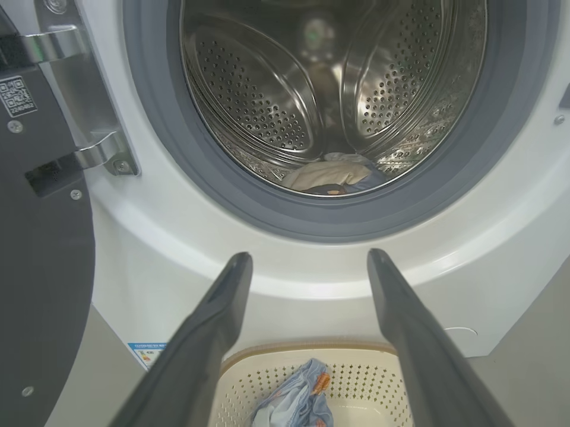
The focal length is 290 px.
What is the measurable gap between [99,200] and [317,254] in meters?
0.213

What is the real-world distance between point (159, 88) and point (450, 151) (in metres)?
0.265

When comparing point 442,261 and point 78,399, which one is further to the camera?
point 78,399

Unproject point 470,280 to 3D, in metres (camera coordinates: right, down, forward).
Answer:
(0.226, 0.083, 0.334)

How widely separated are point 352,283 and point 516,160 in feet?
0.718

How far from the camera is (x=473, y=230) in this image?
301 millimetres

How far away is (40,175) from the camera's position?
0.192 metres

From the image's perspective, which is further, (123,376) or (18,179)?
(123,376)

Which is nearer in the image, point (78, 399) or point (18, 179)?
point (18, 179)

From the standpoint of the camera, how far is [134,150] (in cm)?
24.9

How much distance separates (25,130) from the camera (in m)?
0.180

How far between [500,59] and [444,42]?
0.293 meters

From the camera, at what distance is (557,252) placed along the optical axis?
1.004 ft

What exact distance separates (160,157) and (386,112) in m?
0.411

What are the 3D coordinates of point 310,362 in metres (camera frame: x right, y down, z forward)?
(0.035, 0.204, 0.398)

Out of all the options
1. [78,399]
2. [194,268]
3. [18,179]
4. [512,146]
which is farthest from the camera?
[78,399]

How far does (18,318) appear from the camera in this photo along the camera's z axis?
194 mm

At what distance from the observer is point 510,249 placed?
0.989 ft

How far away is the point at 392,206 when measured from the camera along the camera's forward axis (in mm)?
298

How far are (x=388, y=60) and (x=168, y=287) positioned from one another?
475 mm

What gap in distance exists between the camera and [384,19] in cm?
43.6

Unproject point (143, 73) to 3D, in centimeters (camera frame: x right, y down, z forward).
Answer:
(-10.0, -10.0, 21.3)

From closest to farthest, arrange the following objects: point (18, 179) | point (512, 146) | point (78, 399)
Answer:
point (18, 179) < point (512, 146) < point (78, 399)
